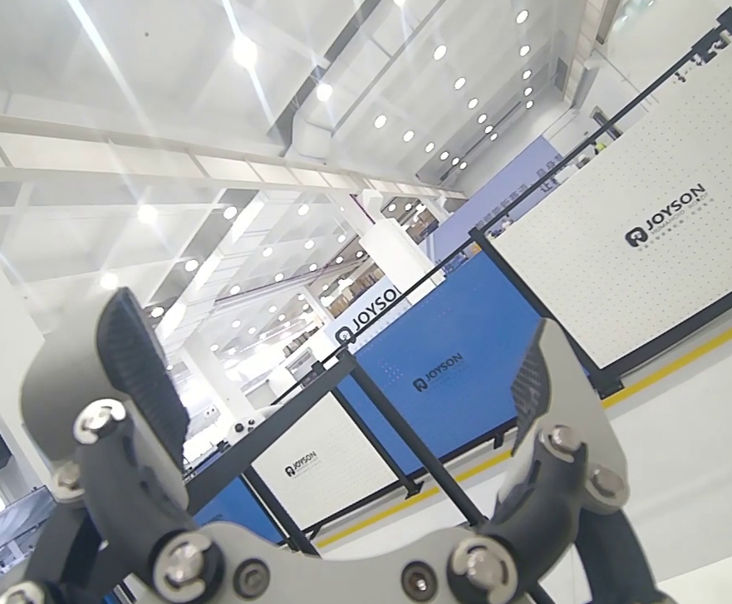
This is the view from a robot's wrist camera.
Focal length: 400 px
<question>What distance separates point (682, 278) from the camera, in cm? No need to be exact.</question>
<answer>roughly 205 centimetres</answer>
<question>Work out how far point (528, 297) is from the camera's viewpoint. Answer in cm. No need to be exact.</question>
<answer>roughly 233 centimetres</answer>
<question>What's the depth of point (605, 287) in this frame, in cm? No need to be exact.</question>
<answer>roughly 219 centimetres</answer>
